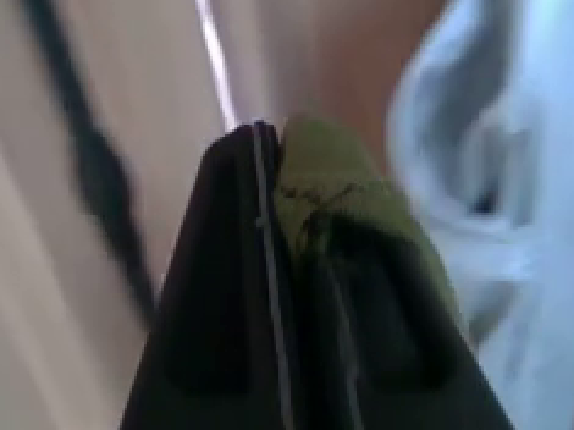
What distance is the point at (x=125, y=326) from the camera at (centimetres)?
88.6 cm.

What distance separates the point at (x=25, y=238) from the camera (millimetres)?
717 mm.

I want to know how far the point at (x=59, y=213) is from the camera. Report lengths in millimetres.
730 mm.

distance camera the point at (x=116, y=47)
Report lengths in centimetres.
62.5 cm.

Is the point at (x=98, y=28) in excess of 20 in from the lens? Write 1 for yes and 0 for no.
1

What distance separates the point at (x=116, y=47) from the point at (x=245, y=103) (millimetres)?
149 mm.

